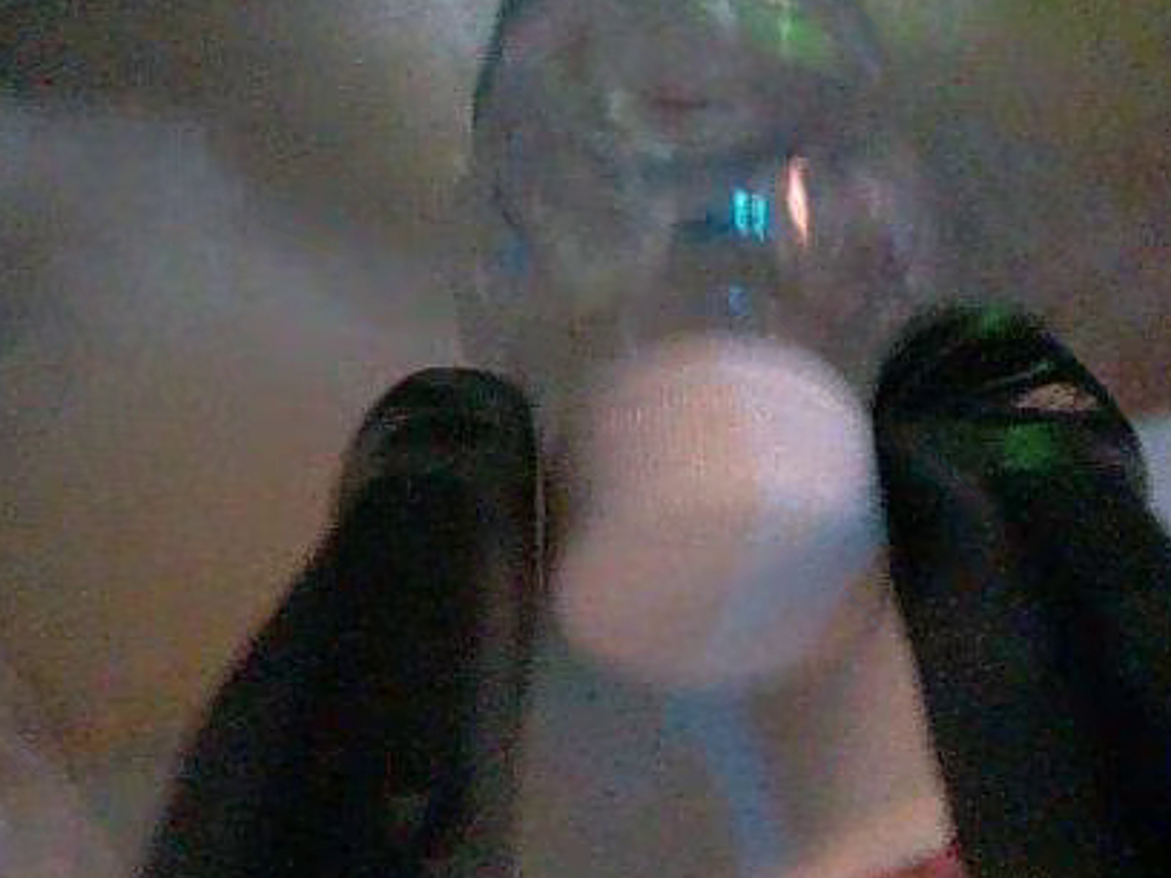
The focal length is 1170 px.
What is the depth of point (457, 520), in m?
0.07
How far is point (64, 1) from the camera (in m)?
0.27
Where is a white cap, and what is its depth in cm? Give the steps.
Location: (718, 560)
Edge pixels: (718, 337), (718, 684)
Span in pixels = 684 - 337 = 347 px
Actual span: about 2.8 cm
Distance = focal length * actual span / span in pixels = 1170 * 2.8 / 347 = 9.4 cm
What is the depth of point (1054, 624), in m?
0.07
